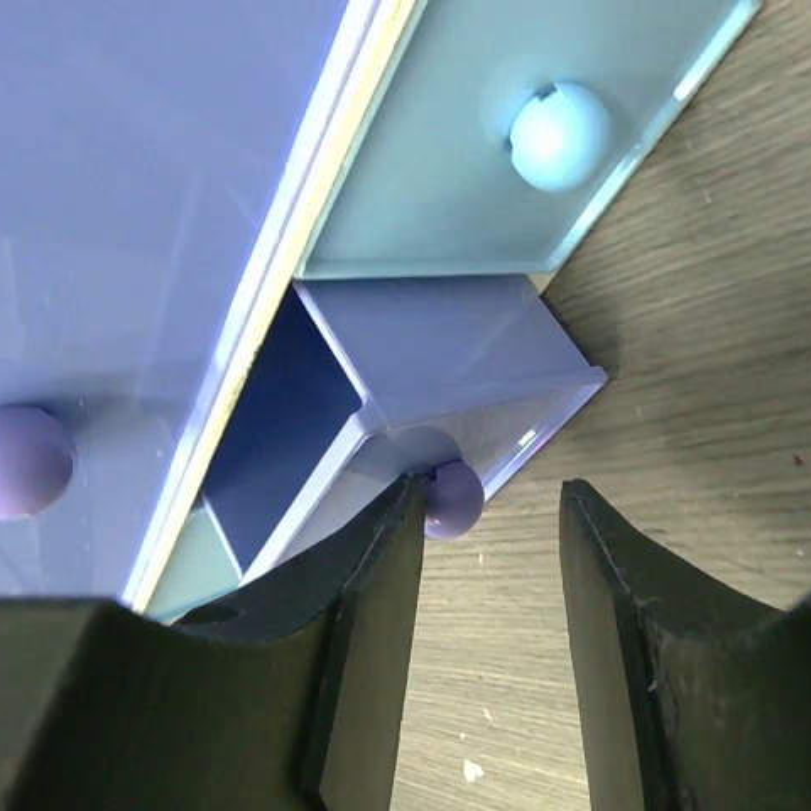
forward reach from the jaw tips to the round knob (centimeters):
2.9
